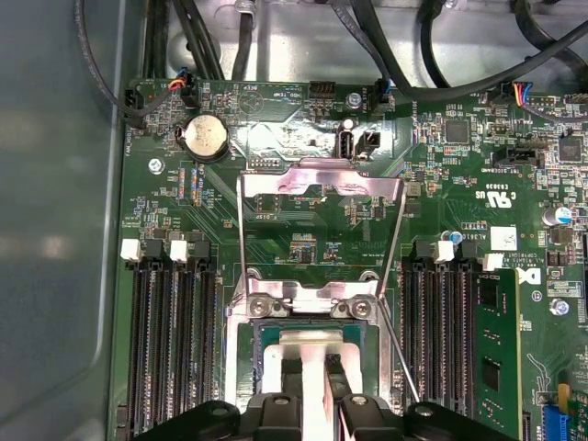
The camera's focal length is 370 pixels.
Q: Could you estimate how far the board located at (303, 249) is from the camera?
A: ~173 millimeters
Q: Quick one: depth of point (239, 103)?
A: ~178 millimeters
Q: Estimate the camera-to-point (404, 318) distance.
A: ~169 millimeters
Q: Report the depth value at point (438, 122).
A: ~181 millimeters
